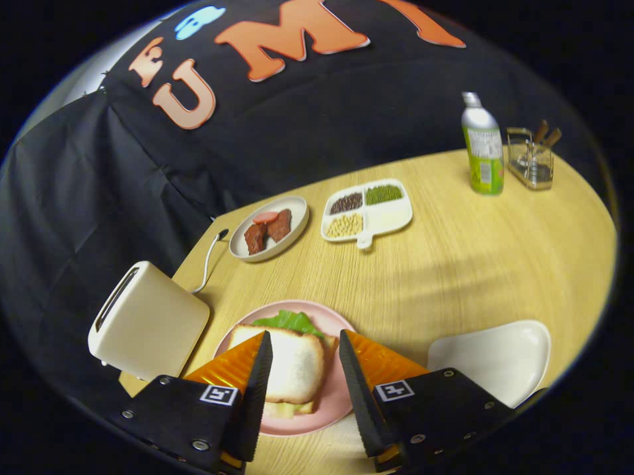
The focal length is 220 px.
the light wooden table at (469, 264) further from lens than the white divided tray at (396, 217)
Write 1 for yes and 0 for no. 0
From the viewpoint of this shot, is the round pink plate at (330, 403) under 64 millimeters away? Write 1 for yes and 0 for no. 0
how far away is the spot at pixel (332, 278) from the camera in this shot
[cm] The spot at pixel (332, 278) sits about 31.0 centimeters away.
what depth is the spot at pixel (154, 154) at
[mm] Looks like 788 millimeters.
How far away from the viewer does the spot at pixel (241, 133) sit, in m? Roughly 0.649 meters from the viewpoint.
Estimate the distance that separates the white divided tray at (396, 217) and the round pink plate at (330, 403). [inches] My estimate is 12.1 inches.
